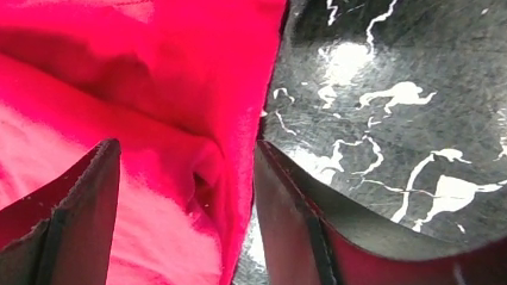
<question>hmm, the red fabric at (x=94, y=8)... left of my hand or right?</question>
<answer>I'd say left.</answer>
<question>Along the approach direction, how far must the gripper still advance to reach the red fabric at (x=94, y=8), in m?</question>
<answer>About 0.050 metres.</answer>
